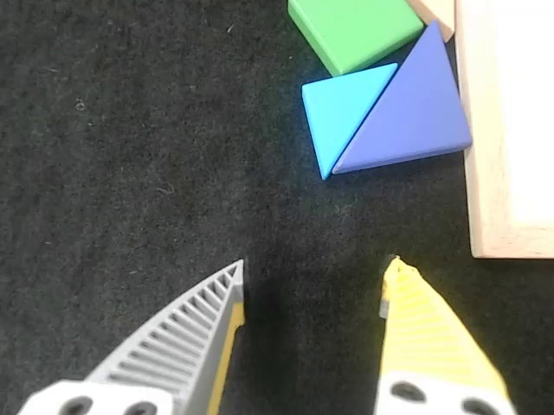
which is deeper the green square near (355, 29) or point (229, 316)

The green square near (355, 29).

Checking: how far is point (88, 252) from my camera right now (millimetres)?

143 mm.

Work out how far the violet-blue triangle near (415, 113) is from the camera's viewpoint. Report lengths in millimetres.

132 mm.

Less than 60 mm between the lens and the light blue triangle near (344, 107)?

No.

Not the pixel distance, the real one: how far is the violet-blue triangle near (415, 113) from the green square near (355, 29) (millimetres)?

37 mm.

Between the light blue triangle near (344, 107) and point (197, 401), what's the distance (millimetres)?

98 mm.

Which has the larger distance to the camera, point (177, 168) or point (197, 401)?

Point (177, 168).

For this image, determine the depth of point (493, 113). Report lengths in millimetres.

135 mm.

